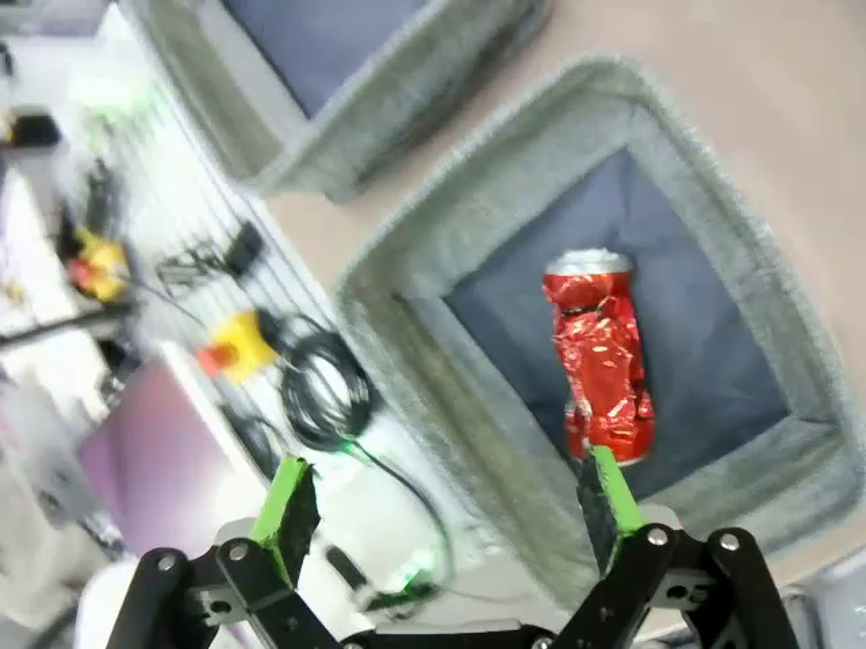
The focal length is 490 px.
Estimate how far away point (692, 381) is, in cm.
28.2
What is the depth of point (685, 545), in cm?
9.1
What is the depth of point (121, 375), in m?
0.721
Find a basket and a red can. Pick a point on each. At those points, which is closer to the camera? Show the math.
Basket: pixel (447, 230), depth: about 32.0 cm
Red can: pixel (598, 354), depth: about 26.6 cm
Compare the depths: 26.6 < 32.0
Closer: red can
